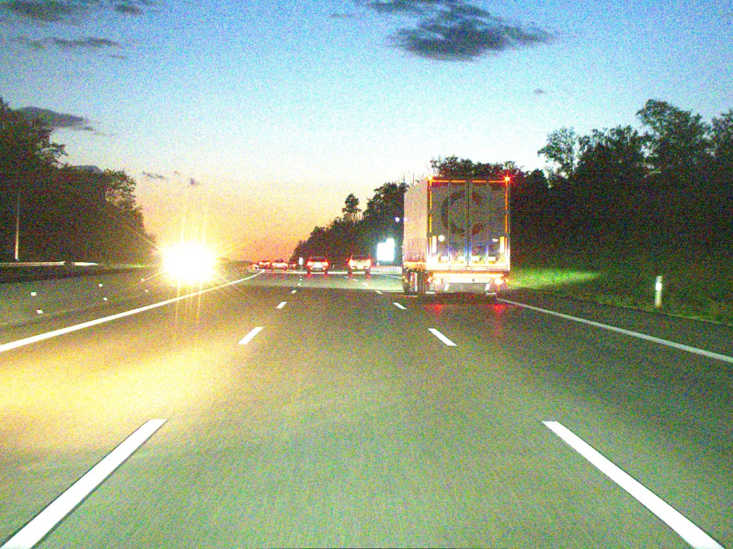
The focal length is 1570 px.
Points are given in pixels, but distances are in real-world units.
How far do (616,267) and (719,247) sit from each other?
1408 centimetres

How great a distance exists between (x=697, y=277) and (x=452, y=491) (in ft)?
164

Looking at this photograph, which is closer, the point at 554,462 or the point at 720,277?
the point at 554,462

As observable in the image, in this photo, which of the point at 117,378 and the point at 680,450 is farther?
the point at 117,378

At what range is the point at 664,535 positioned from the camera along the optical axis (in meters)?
8.67

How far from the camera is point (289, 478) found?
10.7 m

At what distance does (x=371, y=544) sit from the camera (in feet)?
27.2

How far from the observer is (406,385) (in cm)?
1833

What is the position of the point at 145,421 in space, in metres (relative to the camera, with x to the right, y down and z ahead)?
(-2.01, 1.33, 14.31)

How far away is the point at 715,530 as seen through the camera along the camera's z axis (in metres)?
8.84

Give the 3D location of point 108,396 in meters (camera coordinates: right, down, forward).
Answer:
(-2.71, 1.28, 16.50)

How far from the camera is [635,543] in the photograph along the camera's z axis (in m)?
8.40

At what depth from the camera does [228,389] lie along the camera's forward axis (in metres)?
17.6

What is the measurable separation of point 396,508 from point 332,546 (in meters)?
1.32

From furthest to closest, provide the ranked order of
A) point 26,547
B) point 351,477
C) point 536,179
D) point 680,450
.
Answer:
point 536,179, point 680,450, point 351,477, point 26,547

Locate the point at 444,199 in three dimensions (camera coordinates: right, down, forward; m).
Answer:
(2.36, -2.25, 47.56)

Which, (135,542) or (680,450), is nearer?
(135,542)

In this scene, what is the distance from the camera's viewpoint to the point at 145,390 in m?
17.4

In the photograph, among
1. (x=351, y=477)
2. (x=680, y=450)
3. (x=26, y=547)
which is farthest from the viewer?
(x=680, y=450)

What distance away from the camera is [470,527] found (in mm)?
8907

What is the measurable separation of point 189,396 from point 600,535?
871 cm

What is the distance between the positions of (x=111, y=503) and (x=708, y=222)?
6300 centimetres

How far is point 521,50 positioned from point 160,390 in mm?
31883
